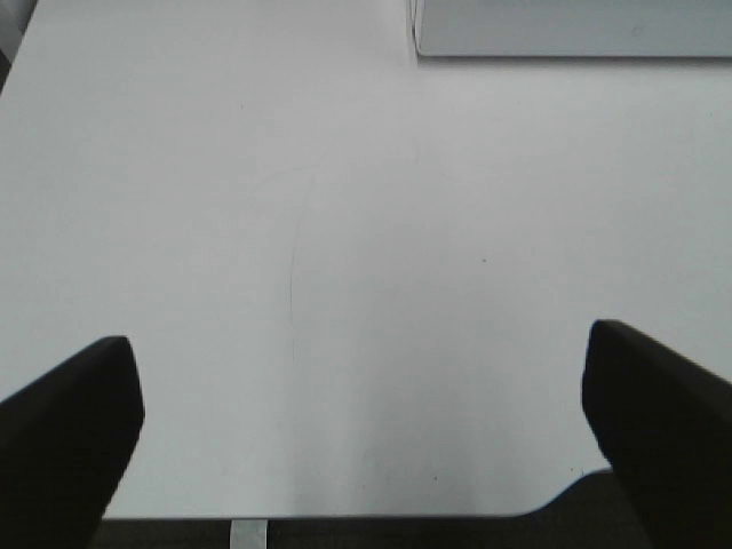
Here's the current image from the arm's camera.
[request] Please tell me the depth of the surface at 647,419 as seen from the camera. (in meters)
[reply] Estimated at 0.100 m.
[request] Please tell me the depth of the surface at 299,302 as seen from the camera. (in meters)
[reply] Estimated at 0.380 m.
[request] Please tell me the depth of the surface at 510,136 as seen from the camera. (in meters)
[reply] Estimated at 0.455 m.
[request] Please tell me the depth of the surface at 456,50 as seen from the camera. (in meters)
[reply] Estimated at 0.477 m.
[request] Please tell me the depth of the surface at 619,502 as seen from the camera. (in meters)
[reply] Estimated at 0.322 m.
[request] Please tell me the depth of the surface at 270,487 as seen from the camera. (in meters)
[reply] Estimated at 0.321 m.
